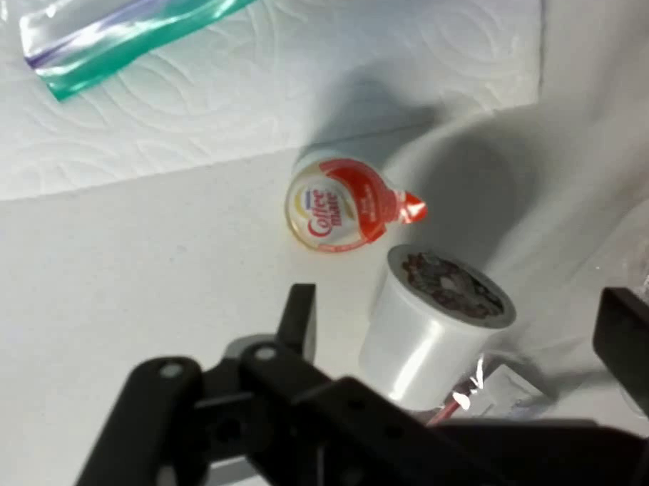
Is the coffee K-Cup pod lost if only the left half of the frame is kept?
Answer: yes
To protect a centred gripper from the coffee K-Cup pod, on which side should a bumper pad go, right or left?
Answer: right
